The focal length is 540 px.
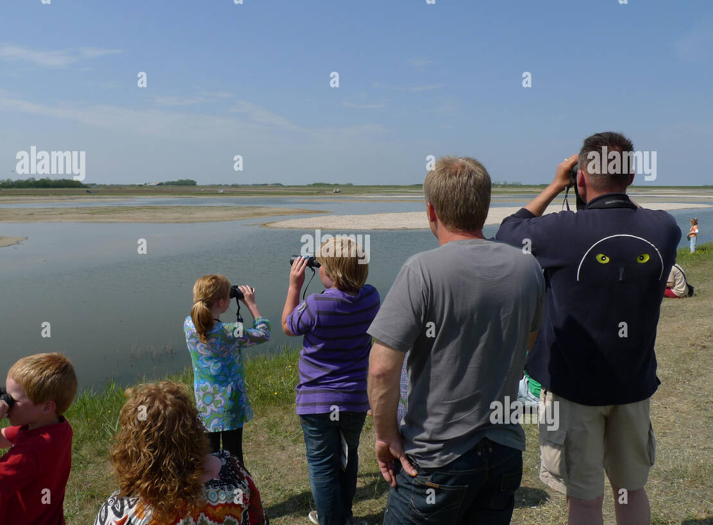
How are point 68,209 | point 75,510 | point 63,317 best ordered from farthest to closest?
point 68,209, point 63,317, point 75,510

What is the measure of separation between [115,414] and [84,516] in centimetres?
213

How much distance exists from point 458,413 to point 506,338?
35 cm

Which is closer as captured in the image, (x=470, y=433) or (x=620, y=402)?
(x=470, y=433)

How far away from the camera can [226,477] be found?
82.3 inches

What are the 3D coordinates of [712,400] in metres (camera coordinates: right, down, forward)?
(3.69, 1.43, 5.67)

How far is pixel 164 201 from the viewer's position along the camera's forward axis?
2216 inches

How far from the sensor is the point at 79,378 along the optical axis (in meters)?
8.00

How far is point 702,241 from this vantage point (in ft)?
83.0

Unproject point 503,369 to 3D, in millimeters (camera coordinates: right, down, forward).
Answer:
(580, 426, 2141)

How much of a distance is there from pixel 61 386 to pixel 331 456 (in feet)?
5.10

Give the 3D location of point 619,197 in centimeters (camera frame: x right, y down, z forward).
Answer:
(127, -31, 264)

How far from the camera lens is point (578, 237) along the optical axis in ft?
8.53

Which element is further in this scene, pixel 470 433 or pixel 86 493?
pixel 86 493

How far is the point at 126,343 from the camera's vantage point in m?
9.81

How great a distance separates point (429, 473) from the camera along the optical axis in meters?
2.08

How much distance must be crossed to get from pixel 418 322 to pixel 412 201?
62857mm

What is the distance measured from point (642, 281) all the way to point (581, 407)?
2.24 ft

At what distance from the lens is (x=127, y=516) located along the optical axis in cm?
196

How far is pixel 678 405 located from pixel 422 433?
4.69 m

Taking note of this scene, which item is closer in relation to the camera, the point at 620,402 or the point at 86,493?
the point at 620,402

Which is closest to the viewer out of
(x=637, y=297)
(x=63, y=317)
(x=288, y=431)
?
(x=637, y=297)

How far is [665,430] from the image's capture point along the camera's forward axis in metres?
5.02
